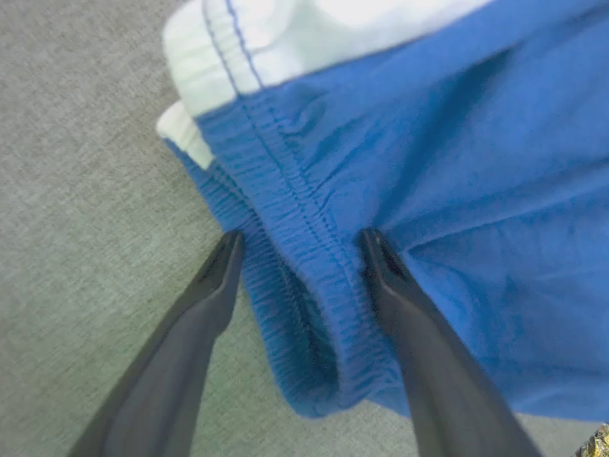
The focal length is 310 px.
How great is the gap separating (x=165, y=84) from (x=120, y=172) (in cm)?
3.0

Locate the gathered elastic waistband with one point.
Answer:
(292, 210)

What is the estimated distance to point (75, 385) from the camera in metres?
0.097

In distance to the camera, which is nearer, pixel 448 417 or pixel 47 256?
pixel 448 417

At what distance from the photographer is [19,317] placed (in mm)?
91

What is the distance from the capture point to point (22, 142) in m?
0.085

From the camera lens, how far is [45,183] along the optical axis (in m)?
0.087

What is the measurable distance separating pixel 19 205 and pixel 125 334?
5.1 centimetres

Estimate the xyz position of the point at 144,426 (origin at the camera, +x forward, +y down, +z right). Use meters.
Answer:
(0.054, 0.036, -0.029)

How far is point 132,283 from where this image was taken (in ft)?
0.312

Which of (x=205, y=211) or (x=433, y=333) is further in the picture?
(x=205, y=211)

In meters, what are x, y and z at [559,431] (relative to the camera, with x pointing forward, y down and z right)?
(0.145, 0.095, 0.119)

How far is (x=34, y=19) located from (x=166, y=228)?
0.073 metres

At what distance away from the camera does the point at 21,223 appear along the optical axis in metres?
0.087

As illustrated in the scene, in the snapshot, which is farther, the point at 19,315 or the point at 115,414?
the point at 19,315

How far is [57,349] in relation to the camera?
94mm

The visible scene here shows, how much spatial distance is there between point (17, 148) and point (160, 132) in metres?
0.043

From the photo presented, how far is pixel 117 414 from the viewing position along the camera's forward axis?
0.174 feet
